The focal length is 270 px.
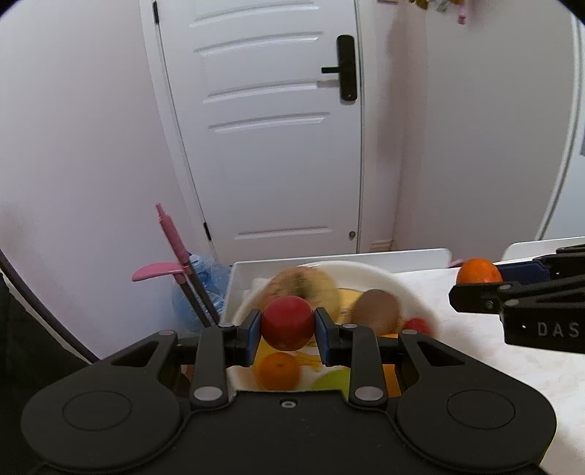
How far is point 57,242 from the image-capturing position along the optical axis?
458mm

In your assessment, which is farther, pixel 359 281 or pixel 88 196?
pixel 88 196

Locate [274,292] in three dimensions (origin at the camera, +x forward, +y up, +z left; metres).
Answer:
(0.238, -0.034, 0.013)

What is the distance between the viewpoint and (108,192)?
26.04 inches

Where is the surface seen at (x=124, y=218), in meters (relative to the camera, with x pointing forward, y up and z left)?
(0.748, 0.111, 0.523)

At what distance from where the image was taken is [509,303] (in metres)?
0.09

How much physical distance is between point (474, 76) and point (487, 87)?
0.06m

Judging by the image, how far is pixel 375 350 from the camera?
83 mm

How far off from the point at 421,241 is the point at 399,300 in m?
0.86

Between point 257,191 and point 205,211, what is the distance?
28.1cm

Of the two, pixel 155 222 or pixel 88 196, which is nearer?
pixel 88 196

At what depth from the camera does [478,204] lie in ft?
1.94

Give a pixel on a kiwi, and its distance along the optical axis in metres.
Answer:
[377,311], 0.242 metres

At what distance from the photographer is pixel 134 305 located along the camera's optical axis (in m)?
0.77

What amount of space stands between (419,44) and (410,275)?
88.4 cm

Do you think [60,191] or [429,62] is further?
[429,62]

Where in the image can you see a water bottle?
[204,281]

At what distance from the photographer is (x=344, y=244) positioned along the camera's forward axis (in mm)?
1410

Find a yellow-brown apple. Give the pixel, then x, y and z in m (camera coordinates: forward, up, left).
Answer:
[304, 284], at (0.239, -0.028, -0.012)

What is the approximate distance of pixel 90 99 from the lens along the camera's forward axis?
1.700 ft

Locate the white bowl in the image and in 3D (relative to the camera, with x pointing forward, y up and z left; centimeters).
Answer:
[387,278], at (28.4, -2.8, -10.6)

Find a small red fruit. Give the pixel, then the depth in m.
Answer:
(288,322), 0.133 m
